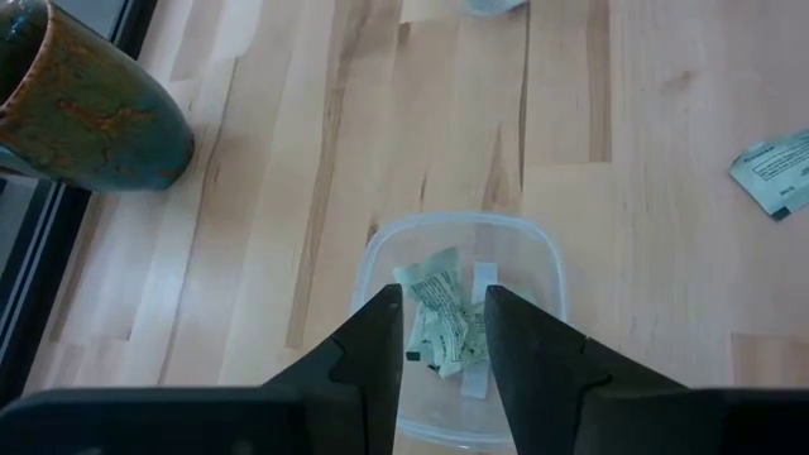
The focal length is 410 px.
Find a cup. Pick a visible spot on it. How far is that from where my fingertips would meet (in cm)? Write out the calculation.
Where the fingertips would meet: pixel (446, 303), depth ≈ 11.0 cm
Cup: pixel (96, 134), depth ≈ 23.8 cm
Forward = object depth - fingertip depth = 23.8 - 11.0 = 12.8 cm
Right of the fingertips ≈ -19.3 cm
Down from the fingertips ≈ -7.6 cm
Distance = √(forward² + right² + down²) = √(12.8² + (-19.3)² + (-7.6)²) = 24.4 cm
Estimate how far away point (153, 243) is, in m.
0.30
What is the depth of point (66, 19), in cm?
22.5
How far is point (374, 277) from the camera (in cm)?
22.9
